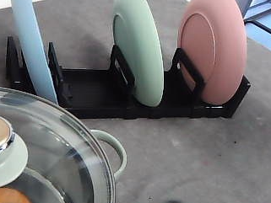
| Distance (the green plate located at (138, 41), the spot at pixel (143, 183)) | 20.7 cm |
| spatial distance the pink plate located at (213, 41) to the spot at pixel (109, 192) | 35.4 cm |
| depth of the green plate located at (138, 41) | 56.6 cm |
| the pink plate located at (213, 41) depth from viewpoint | 62.4 cm |
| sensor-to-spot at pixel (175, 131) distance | 66.9 cm |
